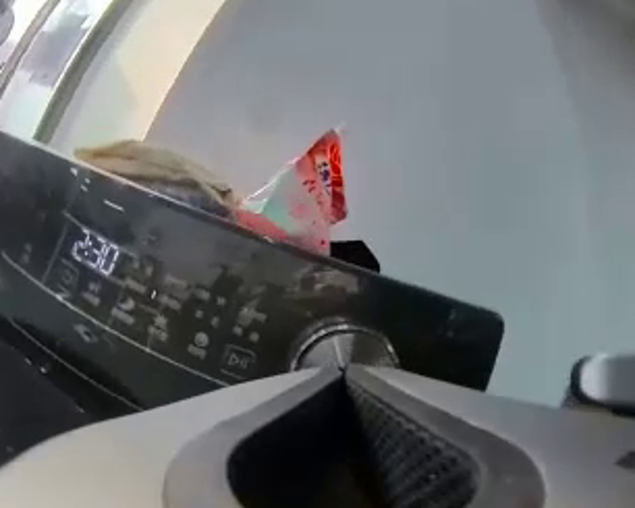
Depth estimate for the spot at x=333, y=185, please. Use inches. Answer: 24.2 inches
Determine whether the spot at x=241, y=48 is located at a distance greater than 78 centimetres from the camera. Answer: yes
